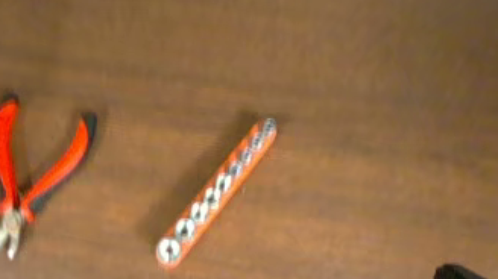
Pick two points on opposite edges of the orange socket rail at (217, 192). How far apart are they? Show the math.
True size ≈ 12.4 cm
Opposite edges: (159, 265), (275, 122)
Size in pixels = √((275 − 159)² + (265 − 122)²) = 184 px
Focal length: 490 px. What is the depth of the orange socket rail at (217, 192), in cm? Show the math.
Depth = focal length × true size ÷ size in pixels = 490 × 12.4 ÷ 184 = 33.0 cm
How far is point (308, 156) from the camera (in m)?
0.354
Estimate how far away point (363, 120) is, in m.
0.364
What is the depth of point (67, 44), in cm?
36.9
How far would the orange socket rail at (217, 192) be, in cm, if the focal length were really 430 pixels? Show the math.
Depth = focal length × true size ÷ size in pixels = 430 × 12.4 ÷ 184 = 29.0 cm
